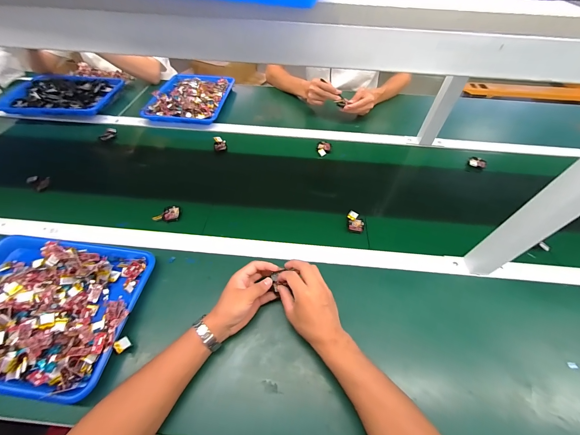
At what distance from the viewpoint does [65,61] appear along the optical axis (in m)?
0.93

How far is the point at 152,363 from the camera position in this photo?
36.0 centimetres

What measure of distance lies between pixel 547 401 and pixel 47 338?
78.7 cm

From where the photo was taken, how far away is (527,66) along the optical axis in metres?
0.26

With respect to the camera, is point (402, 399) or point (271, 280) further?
point (271, 280)

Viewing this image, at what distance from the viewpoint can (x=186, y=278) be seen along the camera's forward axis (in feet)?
1.70

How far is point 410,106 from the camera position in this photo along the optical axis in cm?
96.3

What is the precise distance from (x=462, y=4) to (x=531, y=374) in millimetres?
552

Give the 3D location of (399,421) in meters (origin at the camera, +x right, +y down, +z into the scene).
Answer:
(0.139, 0.257, 0.318)

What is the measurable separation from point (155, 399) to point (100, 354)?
129mm

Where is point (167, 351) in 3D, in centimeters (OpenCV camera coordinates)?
(-18.2, 19.8, 37.0)

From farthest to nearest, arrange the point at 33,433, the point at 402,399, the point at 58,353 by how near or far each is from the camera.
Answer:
1. the point at 33,433
2. the point at 58,353
3. the point at 402,399

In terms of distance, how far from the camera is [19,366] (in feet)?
1.23

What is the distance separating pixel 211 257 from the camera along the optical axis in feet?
1.87

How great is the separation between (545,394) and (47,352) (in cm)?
78.0

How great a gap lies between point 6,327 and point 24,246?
0.662 ft

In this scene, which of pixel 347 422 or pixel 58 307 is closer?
pixel 347 422

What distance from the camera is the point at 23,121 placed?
0.85m

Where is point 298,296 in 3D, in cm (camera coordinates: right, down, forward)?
(1.3, 12.1, 38.2)

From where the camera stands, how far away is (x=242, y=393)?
1.270 feet

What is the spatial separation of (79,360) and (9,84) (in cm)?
111.6

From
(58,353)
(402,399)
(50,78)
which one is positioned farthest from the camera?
(50,78)

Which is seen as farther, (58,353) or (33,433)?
(33,433)
